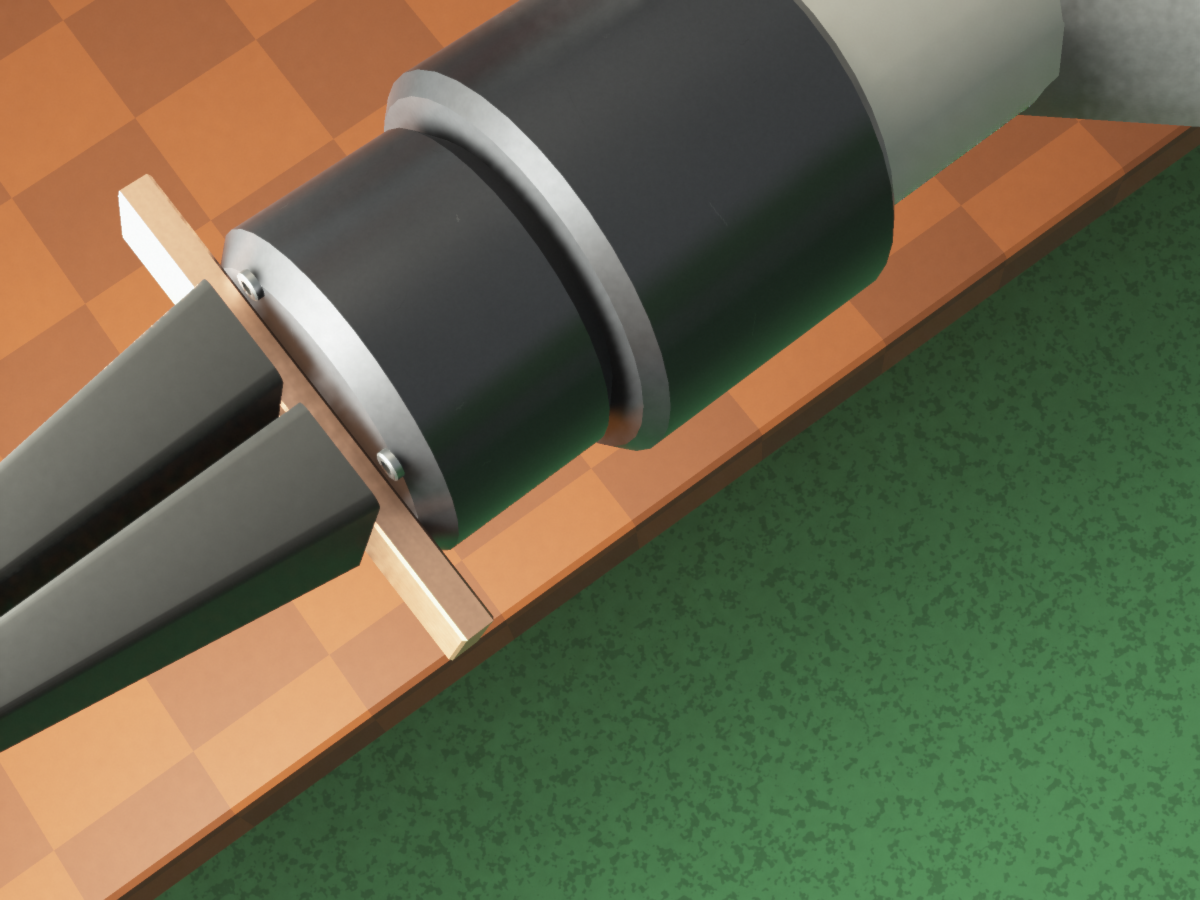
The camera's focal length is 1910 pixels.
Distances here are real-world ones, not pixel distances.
From the spot at pixel (474,598) to the spot at pixel (400,83) it is 8.4 cm.
The spot at pixel (464,259) lies at roughly 27.7 cm from the camera.
Seen from the camera, the spot at pixel (345,452) lies at a depth of 28.8 cm.
Judging by eye, the spot at pixel (757,650) is 129.8 cm from the camera.
Measured from the camera, the spot at pixel (844,70) is 29.3 cm away.
The spot at pixel (474,598) is at a depth of 28.6 cm.
The segment joining the spot at pixel (496,299) and the spot at pixel (345,452) has a length of 3.4 cm.
